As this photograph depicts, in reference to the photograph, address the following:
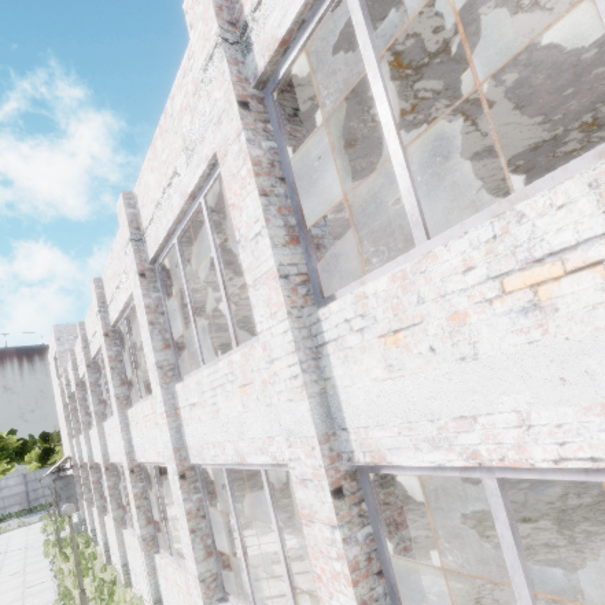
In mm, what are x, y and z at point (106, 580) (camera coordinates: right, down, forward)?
(-6640, 9483, 14477)

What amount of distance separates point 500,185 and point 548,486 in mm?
7137

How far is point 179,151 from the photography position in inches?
238

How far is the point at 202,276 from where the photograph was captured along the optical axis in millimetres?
10247

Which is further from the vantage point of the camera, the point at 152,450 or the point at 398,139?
the point at 152,450

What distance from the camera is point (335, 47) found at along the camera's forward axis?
4.43 meters

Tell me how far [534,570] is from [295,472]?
5.33 m

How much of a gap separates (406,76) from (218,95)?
7.06ft

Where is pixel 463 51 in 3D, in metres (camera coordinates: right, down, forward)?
(1.74, -2.69, 4.89)

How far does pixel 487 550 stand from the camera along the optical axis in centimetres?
756

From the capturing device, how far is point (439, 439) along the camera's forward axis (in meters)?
2.69

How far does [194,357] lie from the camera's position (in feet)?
25.7

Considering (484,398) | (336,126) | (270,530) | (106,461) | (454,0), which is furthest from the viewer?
(106,461)

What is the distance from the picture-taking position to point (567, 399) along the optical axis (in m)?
2.02

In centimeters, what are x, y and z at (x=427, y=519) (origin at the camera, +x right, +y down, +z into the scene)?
(296, 515, 993)

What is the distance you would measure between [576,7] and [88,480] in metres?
24.8

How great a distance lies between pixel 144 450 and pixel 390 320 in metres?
8.68

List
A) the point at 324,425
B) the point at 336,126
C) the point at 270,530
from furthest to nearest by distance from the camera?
the point at 270,530 → the point at 336,126 → the point at 324,425

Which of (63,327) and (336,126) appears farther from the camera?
(63,327)

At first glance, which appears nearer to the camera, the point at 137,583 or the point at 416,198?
the point at 416,198

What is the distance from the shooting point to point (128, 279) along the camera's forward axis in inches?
366

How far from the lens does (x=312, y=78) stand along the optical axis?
188 inches

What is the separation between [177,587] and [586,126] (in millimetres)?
11511
